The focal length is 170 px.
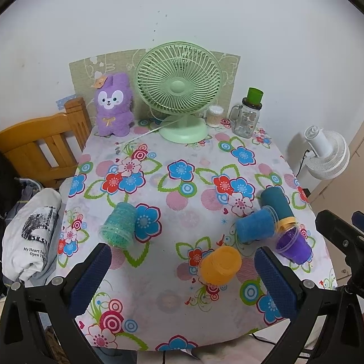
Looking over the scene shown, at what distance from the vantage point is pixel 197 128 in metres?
0.581

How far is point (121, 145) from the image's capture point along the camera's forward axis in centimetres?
53.5

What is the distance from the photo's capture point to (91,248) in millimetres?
324

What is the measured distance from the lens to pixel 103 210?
386 millimetres

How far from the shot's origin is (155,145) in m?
0.543

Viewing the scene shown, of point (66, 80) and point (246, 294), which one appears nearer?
point (246, 294)

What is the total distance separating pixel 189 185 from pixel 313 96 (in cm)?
79.0

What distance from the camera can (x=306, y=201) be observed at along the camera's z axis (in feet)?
1.437

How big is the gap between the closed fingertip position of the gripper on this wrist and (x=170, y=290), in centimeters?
22.8

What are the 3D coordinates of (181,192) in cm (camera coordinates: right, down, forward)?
(-0.1, 2.6, 43.2)

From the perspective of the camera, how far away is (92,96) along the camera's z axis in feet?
1.711

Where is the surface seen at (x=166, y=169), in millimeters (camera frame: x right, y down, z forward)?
(-44, -35, 478)

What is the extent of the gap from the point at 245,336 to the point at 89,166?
603 millimetres

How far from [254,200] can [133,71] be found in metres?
0.562

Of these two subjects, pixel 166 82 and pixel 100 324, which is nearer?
pixel 100 324

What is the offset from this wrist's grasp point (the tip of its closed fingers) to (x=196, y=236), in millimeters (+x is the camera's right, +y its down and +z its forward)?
(32, 74, 234)

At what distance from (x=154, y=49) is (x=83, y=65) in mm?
314

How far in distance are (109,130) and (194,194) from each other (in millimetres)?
369

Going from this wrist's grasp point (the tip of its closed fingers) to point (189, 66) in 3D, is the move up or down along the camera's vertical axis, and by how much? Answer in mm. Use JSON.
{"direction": "up", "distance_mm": 304}

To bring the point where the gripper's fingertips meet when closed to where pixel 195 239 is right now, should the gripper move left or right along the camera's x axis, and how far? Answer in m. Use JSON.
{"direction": "right", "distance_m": 0.029}

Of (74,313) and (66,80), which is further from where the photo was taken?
(66,80)

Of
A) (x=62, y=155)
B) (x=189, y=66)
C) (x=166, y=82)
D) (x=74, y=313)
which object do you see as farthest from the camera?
(x=62, y=155)

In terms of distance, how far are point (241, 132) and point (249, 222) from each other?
0.379 metres

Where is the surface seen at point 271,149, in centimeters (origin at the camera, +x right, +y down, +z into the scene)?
(33.8, -12.7, 57.9)

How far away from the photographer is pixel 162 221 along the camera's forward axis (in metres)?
0.380

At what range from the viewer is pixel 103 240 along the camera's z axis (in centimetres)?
33.9

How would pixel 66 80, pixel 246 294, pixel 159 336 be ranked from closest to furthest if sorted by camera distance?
pixel 159 336 < pixel 246 294 < pixel 66 80
